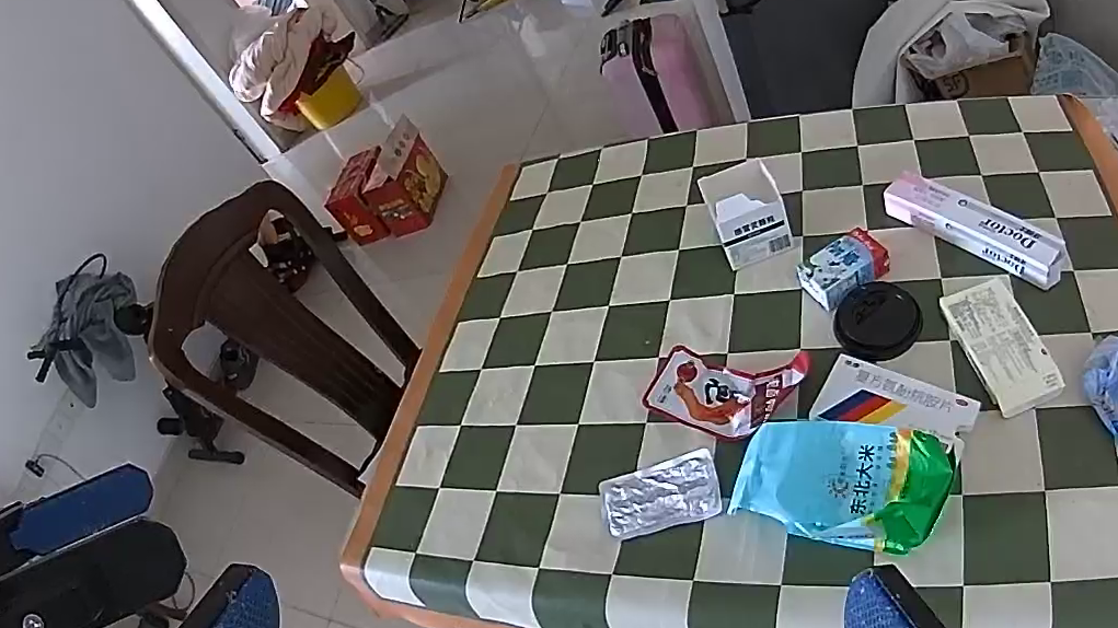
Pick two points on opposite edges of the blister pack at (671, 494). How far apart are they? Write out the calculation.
Real size ≈ 11.1 cm
Edge pixels: (602, 518), (718, 479)
Size in pixels = √((718 − 602)² + (518 − 479)²) = 122 px
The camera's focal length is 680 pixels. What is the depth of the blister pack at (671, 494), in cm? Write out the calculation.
Depth = focal length × real size ÷ size in pixels = 680 × 11.1 ÷ 122 = 61.9 cm
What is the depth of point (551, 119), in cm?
257.2
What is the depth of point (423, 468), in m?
0.74
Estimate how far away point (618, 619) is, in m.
0.56
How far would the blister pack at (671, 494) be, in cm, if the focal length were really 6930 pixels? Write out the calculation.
Depth = focal length × real size ÷ size in pixels = 6930 × 11.1 ÷ 122 = 630.5 cm
